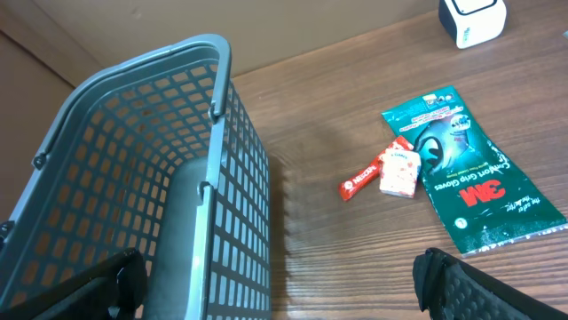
### My fingers vs the small red-and-white packet seen at column 401, row 167: how far apart, left to right? Measure in inches.
Just about 7.6 in right.

### If we only count the gripper's forward direction, how far is the small red-and-white packet seen at column 401, row 167 from the fingertips? Measure in inches.
13.9 in.

